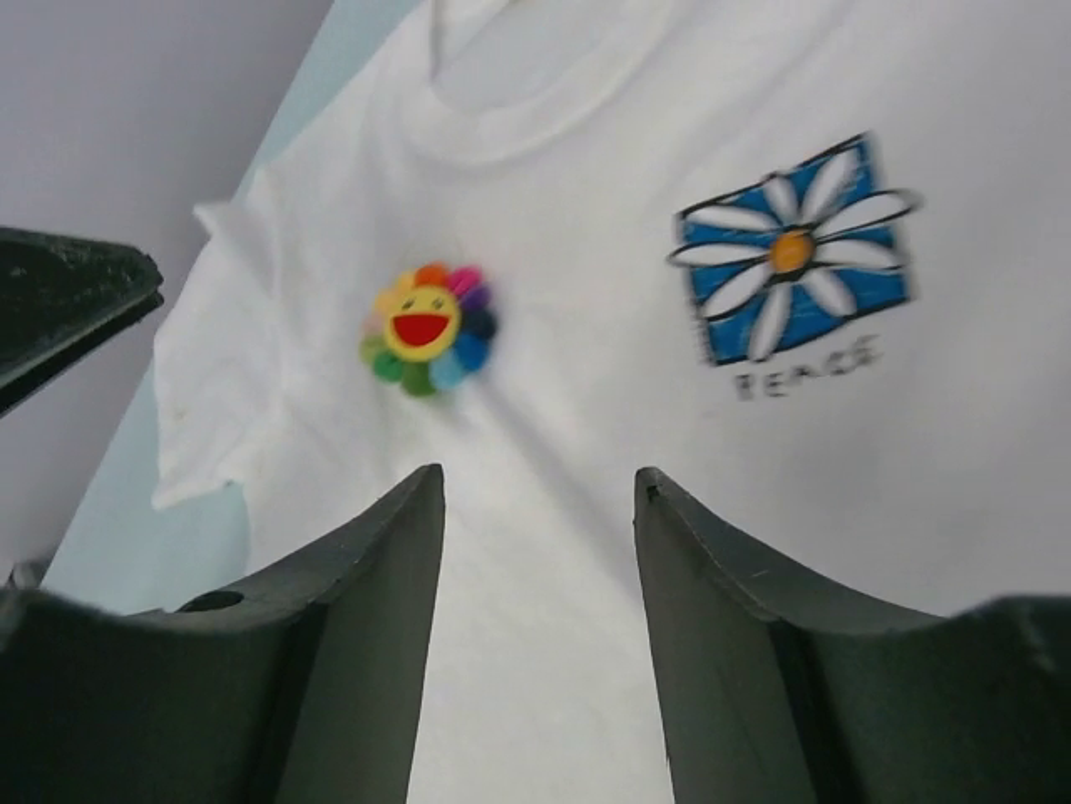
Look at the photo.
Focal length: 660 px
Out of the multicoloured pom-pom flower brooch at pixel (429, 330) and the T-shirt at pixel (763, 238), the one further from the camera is the multicoloured pom-pom flower brooch.
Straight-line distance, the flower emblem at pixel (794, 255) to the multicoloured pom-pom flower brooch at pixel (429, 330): 16.5 centimeters.
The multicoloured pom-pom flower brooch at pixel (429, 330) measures 6.7 centimeters across.
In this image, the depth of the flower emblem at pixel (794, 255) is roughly 24.1 centimeters.
